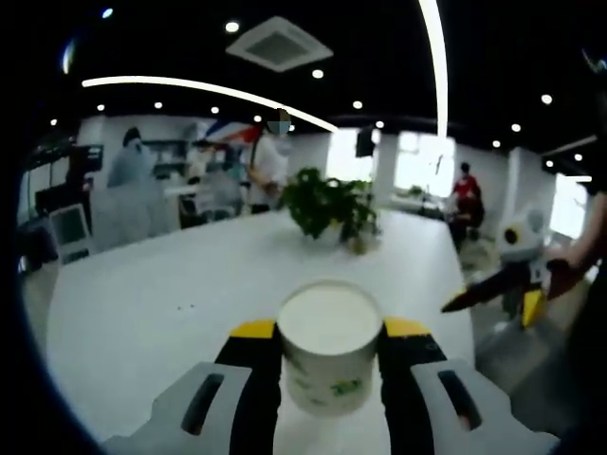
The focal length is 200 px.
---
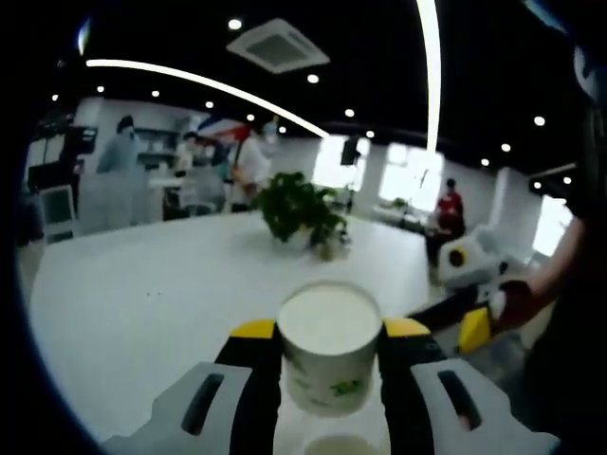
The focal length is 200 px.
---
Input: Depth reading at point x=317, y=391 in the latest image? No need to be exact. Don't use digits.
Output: eight centimetres
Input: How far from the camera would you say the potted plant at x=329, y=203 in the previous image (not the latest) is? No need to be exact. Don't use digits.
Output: sixty-eight centimetres
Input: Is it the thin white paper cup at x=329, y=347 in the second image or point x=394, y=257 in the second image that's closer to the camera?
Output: the thin white paper cup at x=329, y=347 in the second image
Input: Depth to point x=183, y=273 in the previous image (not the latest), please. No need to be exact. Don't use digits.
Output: forty-nine centimetres
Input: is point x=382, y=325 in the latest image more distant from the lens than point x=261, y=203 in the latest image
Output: no
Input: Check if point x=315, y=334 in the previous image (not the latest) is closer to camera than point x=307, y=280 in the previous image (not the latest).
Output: yes
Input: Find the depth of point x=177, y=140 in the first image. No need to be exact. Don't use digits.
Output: three hundred forty-four centimetres
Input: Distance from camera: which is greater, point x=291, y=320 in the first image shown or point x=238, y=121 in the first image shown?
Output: point x=238, y=121 in the first image shown
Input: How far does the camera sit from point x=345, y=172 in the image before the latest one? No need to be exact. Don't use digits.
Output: five hundred thirty-six centimetres
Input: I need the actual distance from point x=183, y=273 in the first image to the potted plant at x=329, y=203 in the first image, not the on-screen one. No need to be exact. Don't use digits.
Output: fifty-three centimetres
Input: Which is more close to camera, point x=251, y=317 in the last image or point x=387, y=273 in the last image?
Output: point x=251, y=317 in the last image
